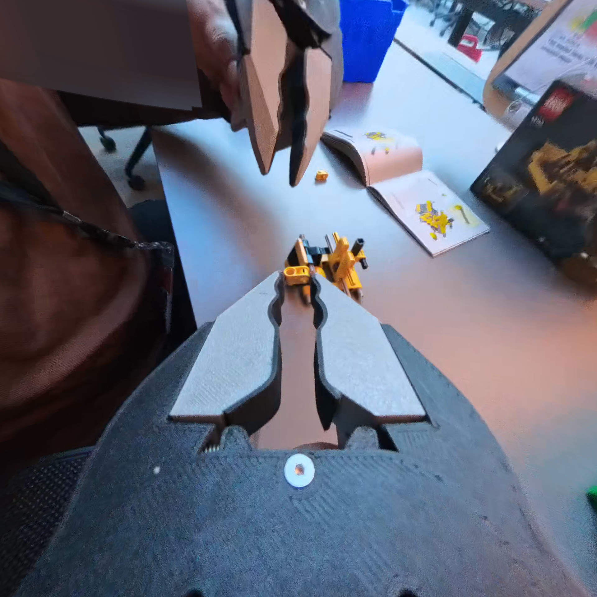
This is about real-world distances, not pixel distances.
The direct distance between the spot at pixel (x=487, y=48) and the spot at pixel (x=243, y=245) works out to 5005mm.
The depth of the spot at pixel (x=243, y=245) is 242mm.
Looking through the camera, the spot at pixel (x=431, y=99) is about 474mm away.
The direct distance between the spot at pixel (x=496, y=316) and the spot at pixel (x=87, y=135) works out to 1888mm.
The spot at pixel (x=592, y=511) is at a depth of 168mm.
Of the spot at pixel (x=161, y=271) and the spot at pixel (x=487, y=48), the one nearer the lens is the spot at pixel (x=161, y=271).
